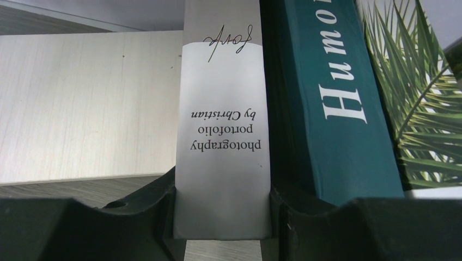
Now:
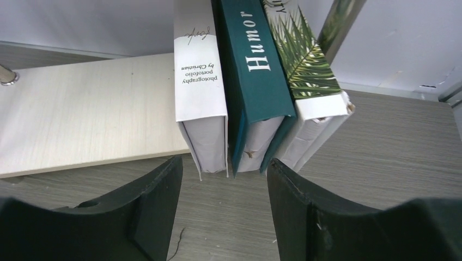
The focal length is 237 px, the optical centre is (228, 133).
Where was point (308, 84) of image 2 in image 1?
[433, 155]
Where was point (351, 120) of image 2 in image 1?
hidden
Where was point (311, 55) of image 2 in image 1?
[435, 91]
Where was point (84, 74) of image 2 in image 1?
[59, 52]
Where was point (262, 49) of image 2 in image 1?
[350, 73]
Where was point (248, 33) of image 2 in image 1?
[324, 36]
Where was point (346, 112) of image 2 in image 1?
out of view
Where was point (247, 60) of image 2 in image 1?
[321, 92]
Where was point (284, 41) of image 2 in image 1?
[385, 56]
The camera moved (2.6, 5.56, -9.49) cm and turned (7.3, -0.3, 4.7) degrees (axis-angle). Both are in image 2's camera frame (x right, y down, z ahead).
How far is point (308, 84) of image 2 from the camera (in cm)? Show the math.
Same point in image 1: (433, 155)
Lens distortion: small
With the camera's turn undone = (433, 155) rotated by (-7.3, 0.3, -4.7) degrees = (441, 169)
Disparity in x = 441 − 308 = 133 px
Pixels from centre = 441 − 228 = 213 px
Depth = (focal length × move right − pixels from centre × move ahead) ÷ disparity = (237 × 2.6 − 213 × (-9.49)) ÷ 133 = (616.2 − (-2021.37)) ÷ 133 = 2637.57 ÷ 133 = 19.8 cm
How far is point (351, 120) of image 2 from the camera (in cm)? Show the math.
Same point in image 1: hidden, so can't triangulate
Depth by eye ≈ 45.2 cm
